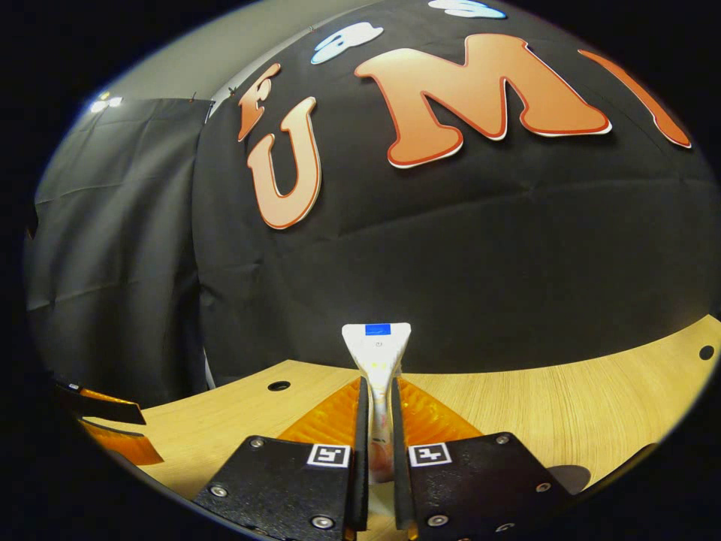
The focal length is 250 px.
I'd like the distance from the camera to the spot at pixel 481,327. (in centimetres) 29.0 cm from the camera.
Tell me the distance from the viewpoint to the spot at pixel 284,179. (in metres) The depth is 0.472 m.
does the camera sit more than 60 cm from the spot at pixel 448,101 No.
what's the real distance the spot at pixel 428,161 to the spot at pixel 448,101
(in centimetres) I'd say 11.8 cm.
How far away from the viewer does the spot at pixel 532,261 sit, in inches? Maybe 9.4 in.
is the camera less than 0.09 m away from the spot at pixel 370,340 No.
